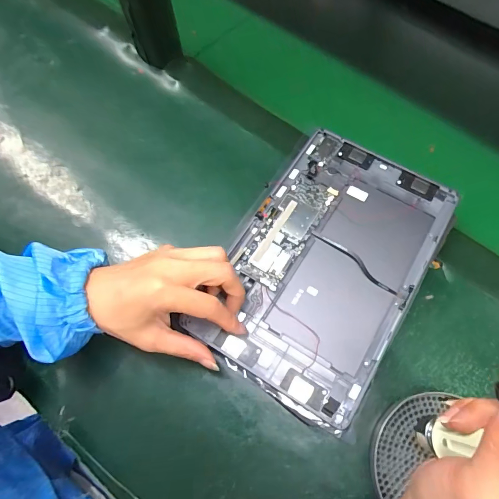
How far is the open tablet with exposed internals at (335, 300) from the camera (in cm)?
32.3
